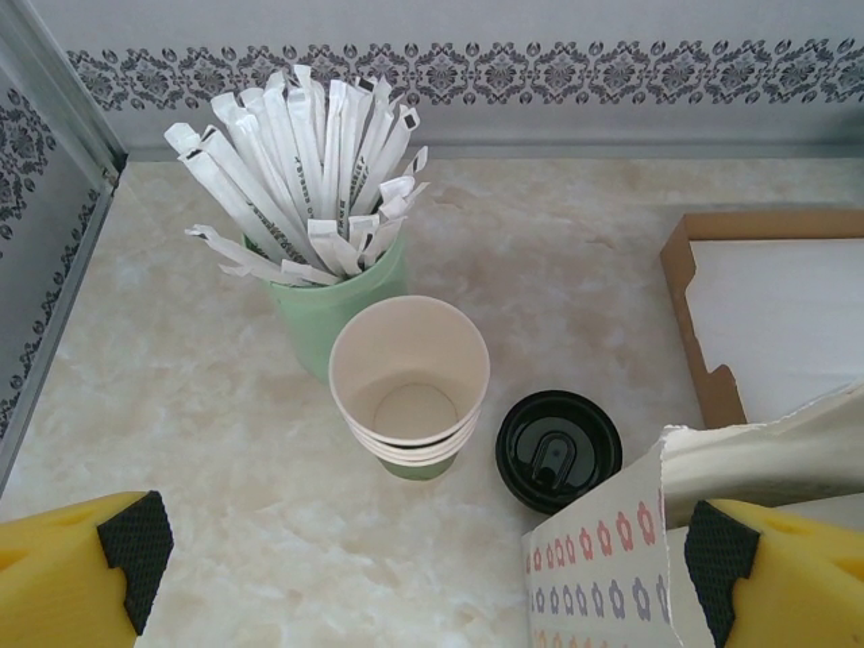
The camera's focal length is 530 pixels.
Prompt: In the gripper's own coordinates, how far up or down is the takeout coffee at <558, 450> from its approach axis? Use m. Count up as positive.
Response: -0.187

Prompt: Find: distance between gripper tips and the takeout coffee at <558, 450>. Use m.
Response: 0.330

